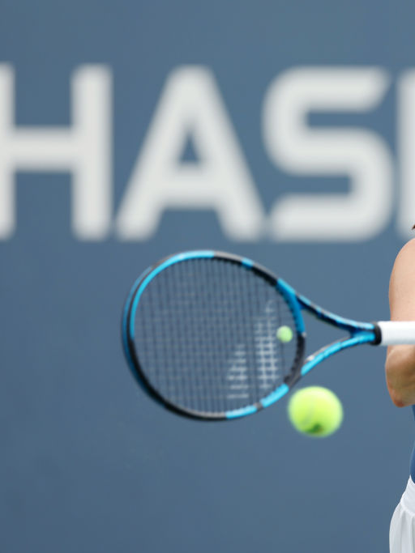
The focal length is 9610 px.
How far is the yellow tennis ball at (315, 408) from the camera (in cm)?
1506.5
